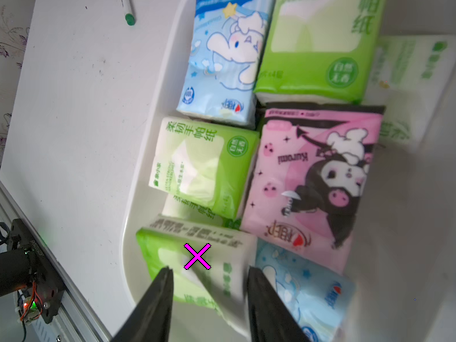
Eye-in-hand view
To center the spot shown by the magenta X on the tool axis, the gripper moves 0cm to the left and 1cm up.
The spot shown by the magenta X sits 9cm from the camera.
